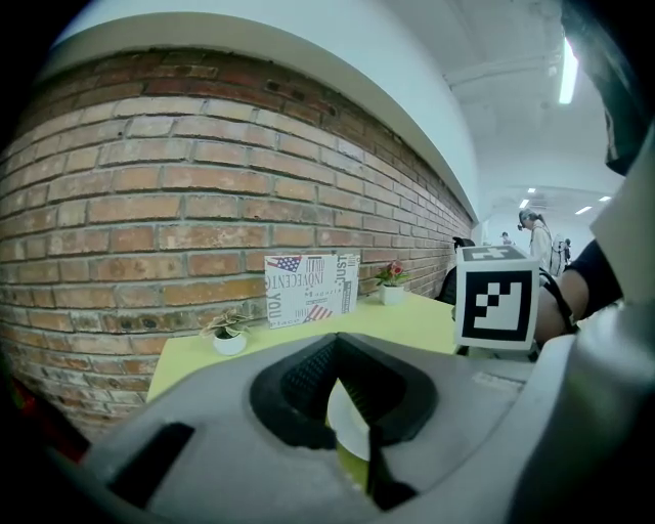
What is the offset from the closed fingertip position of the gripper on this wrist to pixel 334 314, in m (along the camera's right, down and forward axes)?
(-0.003, 0.102, 0.309)

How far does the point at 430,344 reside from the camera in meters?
0.284

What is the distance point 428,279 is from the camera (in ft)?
3.183

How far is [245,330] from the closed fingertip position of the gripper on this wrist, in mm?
228

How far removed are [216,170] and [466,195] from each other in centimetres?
168.4

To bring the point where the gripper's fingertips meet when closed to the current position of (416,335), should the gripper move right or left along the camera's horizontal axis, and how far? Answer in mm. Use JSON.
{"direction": "right", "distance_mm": 194}

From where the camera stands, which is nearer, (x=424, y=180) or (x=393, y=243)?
(x=393, y=243)

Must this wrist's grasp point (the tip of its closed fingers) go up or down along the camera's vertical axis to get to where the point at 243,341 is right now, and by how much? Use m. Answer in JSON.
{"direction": "down", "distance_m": 0.097}

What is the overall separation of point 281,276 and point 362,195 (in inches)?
14.64

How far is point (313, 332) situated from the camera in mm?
339

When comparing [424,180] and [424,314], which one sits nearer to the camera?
[424,314]

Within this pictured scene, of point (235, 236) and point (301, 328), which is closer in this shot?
point (235, 236)

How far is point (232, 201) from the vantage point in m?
0.282

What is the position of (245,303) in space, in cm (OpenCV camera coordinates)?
(-20.3, 10.3, 32.5)

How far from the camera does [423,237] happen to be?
829 mm

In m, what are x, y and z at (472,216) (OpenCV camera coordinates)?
(2.048, -0.631, 1.759)

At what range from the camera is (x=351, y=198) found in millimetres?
469

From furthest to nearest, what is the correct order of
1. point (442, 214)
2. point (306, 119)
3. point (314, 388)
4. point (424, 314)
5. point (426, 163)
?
1. point (442, 214)
2. point (426, 163)
3. point (424, 314)
4. point (306, 119)
5. point (314, 388)

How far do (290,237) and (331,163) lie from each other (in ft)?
0.824

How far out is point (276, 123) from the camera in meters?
0.299

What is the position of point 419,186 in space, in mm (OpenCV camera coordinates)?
(475, -400, 737)

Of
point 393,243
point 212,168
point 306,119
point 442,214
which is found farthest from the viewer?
point 442,214

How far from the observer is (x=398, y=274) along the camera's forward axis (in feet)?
1.592

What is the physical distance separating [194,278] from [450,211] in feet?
5.611

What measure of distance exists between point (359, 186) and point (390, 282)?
338mm

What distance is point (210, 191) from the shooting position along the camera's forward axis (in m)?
0.252

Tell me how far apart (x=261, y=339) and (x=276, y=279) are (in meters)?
0.134
